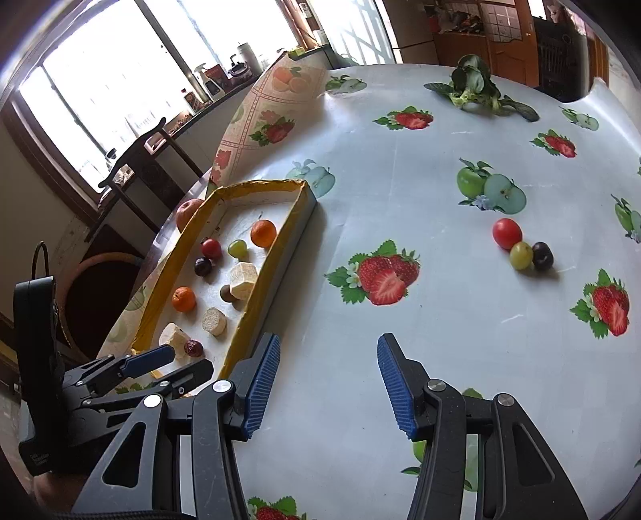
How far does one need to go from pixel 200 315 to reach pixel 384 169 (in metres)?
0.313

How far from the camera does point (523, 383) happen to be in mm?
133

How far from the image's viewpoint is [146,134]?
794 mm

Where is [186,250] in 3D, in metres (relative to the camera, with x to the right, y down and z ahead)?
(-0.221, -0.039, 0.341)

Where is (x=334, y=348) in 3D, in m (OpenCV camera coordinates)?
(0.007, 0.065, 0.215)

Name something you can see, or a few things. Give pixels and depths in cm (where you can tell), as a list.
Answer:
- cherry tomato (508,232): 18.5 cm
- green grape (521,255): 16.9 cm
- dark grape (542,255)

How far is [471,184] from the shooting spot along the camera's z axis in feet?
0.800

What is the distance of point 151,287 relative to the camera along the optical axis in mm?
336

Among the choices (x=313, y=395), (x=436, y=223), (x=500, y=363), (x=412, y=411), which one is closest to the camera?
(x=412, y=411)

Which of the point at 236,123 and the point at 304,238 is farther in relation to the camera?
the point at 236,123

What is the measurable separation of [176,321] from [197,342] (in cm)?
8.5

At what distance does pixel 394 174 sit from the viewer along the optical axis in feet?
0.953

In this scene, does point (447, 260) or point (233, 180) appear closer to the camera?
point (447, 260)

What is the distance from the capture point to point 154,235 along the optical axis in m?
1.045

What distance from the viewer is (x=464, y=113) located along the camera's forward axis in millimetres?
291

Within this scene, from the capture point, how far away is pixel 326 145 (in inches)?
14.00

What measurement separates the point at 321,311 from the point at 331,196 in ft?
0.531

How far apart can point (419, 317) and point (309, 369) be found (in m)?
0.108
